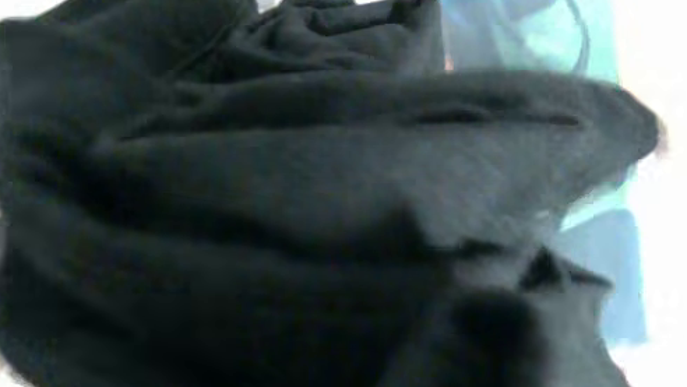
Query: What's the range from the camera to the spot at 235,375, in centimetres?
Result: 8.6 centimetres
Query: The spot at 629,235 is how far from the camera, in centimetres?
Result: 35.2 centimetres
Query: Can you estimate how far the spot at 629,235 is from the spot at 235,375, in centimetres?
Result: 35.7 centimetres
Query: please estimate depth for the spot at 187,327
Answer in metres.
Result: 0.087 metres
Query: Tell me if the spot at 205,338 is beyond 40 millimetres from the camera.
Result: yes
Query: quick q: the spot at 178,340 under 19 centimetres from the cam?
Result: yes
